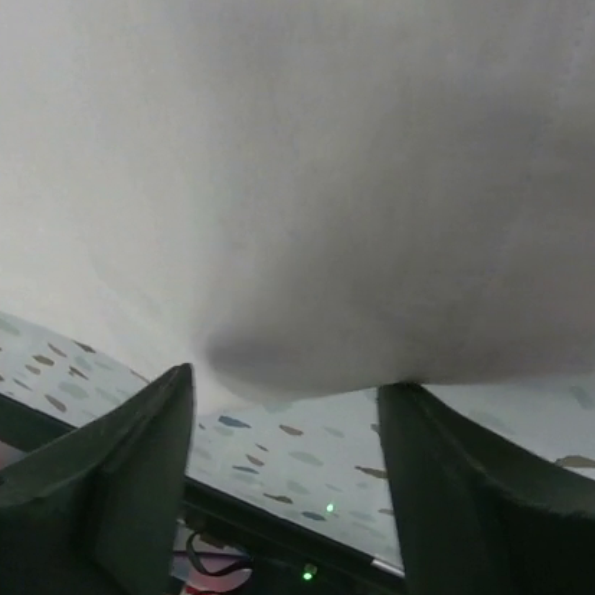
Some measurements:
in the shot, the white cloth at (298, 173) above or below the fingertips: Above.
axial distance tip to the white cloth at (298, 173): 1.1 cm.
